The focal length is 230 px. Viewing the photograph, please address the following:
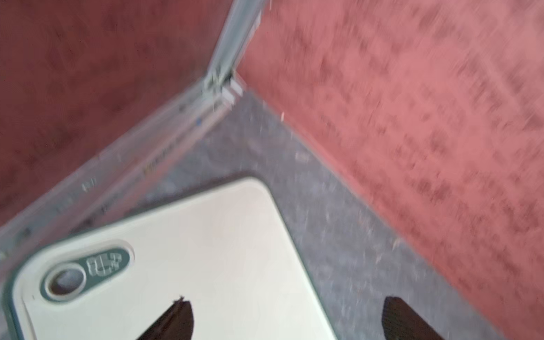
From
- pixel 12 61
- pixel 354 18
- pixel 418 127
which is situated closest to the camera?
pixel 12 61

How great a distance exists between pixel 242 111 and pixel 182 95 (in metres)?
0.10

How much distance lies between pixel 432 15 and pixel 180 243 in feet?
1.33

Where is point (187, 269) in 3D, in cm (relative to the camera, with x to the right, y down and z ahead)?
(-9.6, 10.8, 27.4)

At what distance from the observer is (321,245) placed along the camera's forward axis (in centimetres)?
38.0

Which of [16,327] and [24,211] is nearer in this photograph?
[16,327]

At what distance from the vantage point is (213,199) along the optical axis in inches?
12.66

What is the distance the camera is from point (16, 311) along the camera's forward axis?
0.672ft

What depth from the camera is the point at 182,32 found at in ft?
0.97

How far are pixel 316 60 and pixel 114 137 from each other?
307mm

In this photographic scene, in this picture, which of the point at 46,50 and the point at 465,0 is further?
the point at 465,0

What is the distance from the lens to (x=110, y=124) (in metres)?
0.28

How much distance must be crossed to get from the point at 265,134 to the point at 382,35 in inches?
8.71

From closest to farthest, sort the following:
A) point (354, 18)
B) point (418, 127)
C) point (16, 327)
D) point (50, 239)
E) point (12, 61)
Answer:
1. point (12, 61)
2. point (16, 327)
3. point (50, 239)
4. point (354, 18)
5. point (418, 127)

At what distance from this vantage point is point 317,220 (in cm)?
39.7

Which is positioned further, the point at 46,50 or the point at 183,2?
the point at 183,2

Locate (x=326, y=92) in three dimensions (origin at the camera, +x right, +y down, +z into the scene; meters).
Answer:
(0.096, -0.126, 0.404)

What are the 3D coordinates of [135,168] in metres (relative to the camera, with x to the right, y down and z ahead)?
(-0.176, -0.002, 0.318)

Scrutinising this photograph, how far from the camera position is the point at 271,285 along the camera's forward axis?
12.38 inches

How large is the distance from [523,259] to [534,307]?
7.23 inches

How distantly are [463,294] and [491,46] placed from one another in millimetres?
580

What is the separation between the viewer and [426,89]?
332 mm

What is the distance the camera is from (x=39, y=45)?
17.0 cm
